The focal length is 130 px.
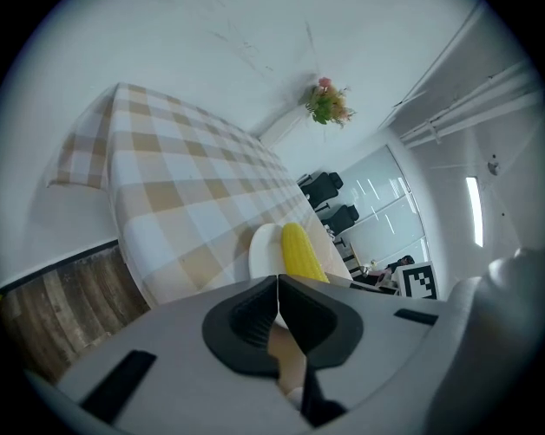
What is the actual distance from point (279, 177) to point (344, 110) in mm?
330

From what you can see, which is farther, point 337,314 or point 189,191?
point 189,191

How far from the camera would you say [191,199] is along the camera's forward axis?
12.3 centimetres

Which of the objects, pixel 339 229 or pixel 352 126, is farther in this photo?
pixel 339 229

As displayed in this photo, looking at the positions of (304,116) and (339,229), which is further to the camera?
(339,229)

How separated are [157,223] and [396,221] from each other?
3.35 meters

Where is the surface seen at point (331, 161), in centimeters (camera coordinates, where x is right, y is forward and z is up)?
(112.3, 225.8, 107.5)

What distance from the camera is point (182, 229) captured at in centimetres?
10.2

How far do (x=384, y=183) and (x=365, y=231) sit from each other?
108.0 centimetres

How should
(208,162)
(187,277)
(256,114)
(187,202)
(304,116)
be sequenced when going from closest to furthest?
(187,277), (187,202), (208,162), (256,114), (304,116)

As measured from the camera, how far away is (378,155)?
6.403ft

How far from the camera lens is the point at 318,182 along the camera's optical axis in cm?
233.2

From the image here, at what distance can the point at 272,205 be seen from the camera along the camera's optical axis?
0.874 feet

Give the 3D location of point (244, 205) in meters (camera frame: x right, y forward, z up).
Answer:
(-0.042, 0.191, 0.017)

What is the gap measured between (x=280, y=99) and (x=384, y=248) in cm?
334.6

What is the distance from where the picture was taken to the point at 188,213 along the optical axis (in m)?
0.11

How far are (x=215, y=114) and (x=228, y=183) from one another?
0.24m

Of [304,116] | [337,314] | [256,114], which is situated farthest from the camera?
[304,116]

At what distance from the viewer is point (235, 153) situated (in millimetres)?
252

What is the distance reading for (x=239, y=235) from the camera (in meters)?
0.15

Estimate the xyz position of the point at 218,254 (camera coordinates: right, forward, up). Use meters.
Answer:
(-0.052, 0.119, -0.036)

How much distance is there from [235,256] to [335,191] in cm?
257.4

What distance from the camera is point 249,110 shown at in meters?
0.32
